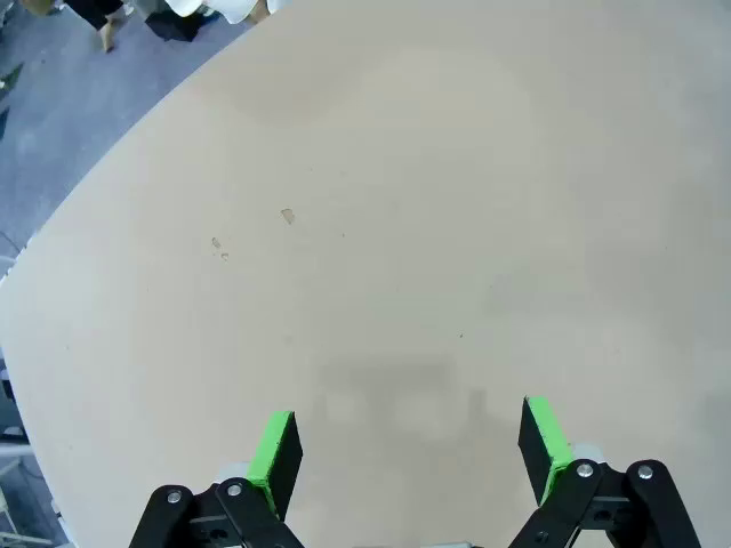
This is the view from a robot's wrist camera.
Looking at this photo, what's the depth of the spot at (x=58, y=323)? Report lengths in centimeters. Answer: The camera is 31.6 cm from the spot at (x=58, y=323).
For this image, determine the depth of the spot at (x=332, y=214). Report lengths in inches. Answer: The camera is 10.6 in from the spot at (x=332, y=214).
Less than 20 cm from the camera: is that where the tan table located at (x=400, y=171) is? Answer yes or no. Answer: No
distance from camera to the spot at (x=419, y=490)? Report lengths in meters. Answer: It's about 0.229 m away.
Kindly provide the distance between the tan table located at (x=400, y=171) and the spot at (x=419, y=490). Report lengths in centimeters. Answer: It's about 20.3 cm.
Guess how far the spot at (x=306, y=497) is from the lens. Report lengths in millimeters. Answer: The spot at (x=306, y=497) sits about 243 mm away.
